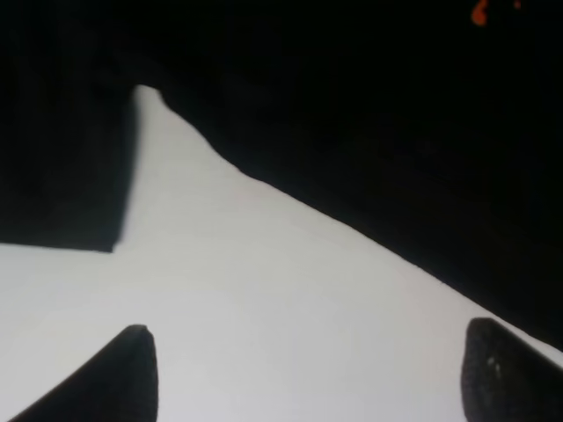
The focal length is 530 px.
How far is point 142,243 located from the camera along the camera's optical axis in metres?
0.24

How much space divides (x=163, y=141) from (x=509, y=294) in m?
0.16

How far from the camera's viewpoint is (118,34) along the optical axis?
21.9 cm

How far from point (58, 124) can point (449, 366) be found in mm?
194

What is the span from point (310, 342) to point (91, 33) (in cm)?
15.8

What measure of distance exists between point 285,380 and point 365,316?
4.6cm

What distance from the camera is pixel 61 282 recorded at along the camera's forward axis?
24.5cm

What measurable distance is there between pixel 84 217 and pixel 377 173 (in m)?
0.13

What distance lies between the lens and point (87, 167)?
0.764ft

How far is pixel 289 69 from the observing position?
8.45 inches

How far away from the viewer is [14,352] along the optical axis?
25.2 centimetres

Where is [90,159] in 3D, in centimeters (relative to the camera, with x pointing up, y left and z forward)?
(2.4, 8.5, 23.2)

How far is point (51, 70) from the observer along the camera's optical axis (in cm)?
22.5

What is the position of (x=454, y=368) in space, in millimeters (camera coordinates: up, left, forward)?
(-64, -70, 224)

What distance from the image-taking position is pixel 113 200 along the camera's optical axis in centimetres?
23.5

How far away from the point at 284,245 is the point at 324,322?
0.04 meters

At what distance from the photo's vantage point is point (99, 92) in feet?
0.75

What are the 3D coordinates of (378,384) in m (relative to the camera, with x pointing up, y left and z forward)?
(-0.073, -0.039, 0.229)
